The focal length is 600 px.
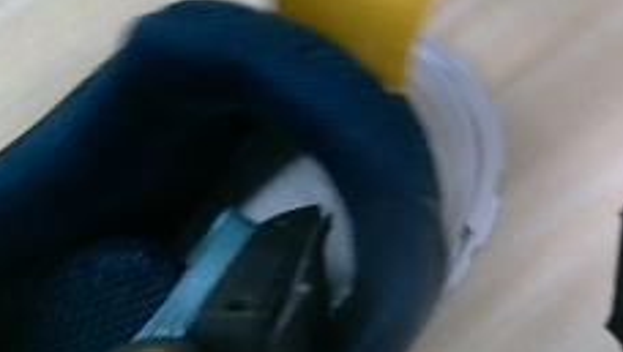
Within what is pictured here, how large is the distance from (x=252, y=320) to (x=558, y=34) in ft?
0.451

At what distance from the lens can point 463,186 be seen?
0.165m

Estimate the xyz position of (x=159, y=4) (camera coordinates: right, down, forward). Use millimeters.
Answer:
(-43, -50, 188)

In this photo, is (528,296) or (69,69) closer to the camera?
(528,296)

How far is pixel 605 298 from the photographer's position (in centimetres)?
15.8

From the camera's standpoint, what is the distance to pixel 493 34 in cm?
17.2

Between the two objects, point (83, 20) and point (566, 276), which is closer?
point (566, 276)

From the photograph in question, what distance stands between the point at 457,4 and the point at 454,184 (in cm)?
5.4

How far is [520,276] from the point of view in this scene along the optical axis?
0.163 metres

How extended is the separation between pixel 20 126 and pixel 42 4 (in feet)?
0.121

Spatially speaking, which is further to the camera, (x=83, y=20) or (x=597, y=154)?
(x=83, y=20)

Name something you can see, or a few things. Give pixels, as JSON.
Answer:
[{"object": "navy shoe", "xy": [247, 102]}]

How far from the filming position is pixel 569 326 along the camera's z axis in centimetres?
15.9

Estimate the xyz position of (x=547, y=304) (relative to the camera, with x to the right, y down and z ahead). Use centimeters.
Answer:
(6.8, 3.7, 16.1)

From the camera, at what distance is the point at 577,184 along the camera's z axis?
0.163 meters

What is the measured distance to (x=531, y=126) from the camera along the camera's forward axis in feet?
0.549

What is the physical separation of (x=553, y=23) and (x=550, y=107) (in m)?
0.026

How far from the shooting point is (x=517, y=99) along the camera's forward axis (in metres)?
0.169
